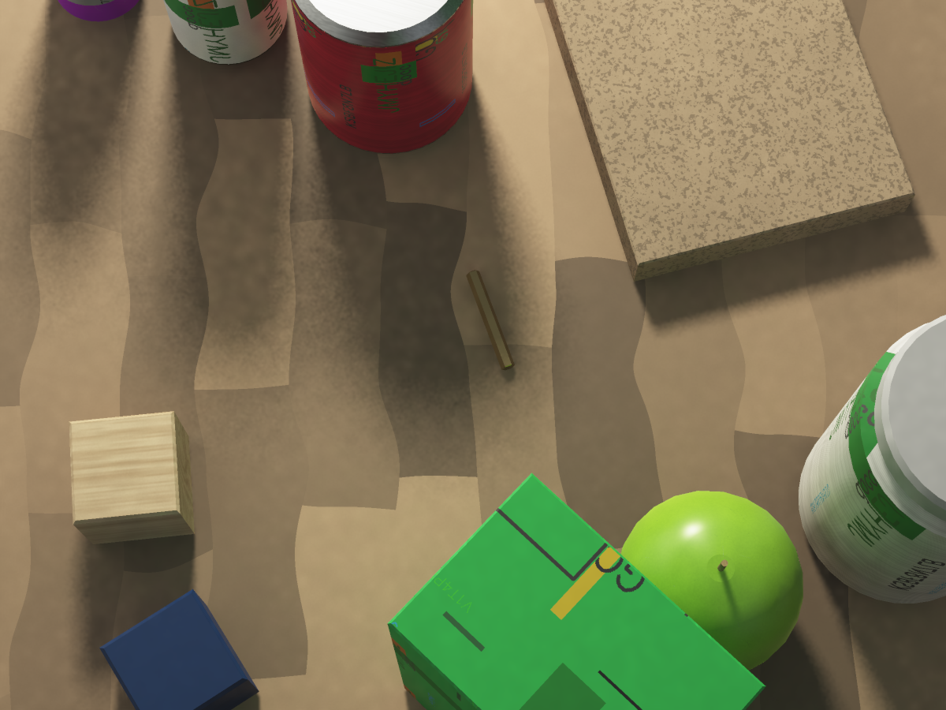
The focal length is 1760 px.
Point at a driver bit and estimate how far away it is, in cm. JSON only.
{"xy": [490, 320], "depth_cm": 75.7}
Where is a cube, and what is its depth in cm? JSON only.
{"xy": [131, 478], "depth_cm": 69.8}
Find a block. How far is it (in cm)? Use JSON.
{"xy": [179, 661], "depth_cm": 67.7}
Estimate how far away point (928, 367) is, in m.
0.605
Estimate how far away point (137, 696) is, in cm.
67.3
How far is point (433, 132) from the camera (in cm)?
77.4
